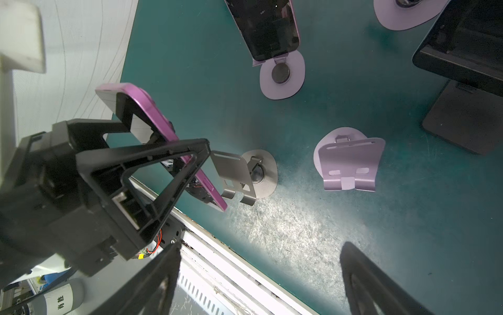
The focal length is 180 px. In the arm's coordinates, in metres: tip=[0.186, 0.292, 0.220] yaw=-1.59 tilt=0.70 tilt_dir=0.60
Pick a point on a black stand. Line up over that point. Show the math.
Black stand: pixel (463, 118)
Spot straight below the gripper: (316, 196)
Offset right in the image ≈ 0.171 m
Offset up in the image ≈ 0.095 m
Image right, in the arm's axes = (cos(yaw), sin(yaw)) = (cos(-1.59), sin(-1.59)) = (-0.019, -1.000)
Image up, in the arm's axes = (-sin(yaw), cos(yaw)) = (1.000, -0.019)
Move = offset right * image right + offset up * image up = 0.171 * (-0.019, -1.000) + 0.095 * (1.000, -0.019) = (0.092, -0.173) m
Target = tip + move = (0.186, 0.292) + (0.092, -0.173) = (0.278, 0.119) m
Length of the move = sqrt(0.092^2 + (-0.173)^2) = 0.196 m
Lined up before the move (within 0.02 m)? 0.196 >= 0.02, so no
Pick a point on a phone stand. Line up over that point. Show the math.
Phone stand: pixel (346, 158)
Spot straight below the gripper: (316, 196)
Offset right in the image ≈ 0.044 m
Offset up in the image ≈ 0.051 m
Image right, in the arm's axes = (cos(yaw), sin(yaw)) = (cos(-1.59), sin(-1.59)) = (-0.019, -1.000)
Image up, in the arm's axes = (-sin(yaw), cos(yaw)) = (1.000, -0.019)
Move = offset right * image right + offset up * image up = 0.044 * (-0.019, -1.000) + 0.051 * (1.000, -0.019) = (0.050, -0.045) m
Target = tip + move = (0.186, 0.292) + (0.050, -0.045) = (0.236, 0.247) m
Length of the move = sqrt(0.050^2 + (-0.045)^2) = 0.067 m
Lined up before the move (within 0.02 m)? 0.067 >= 0.02, so no
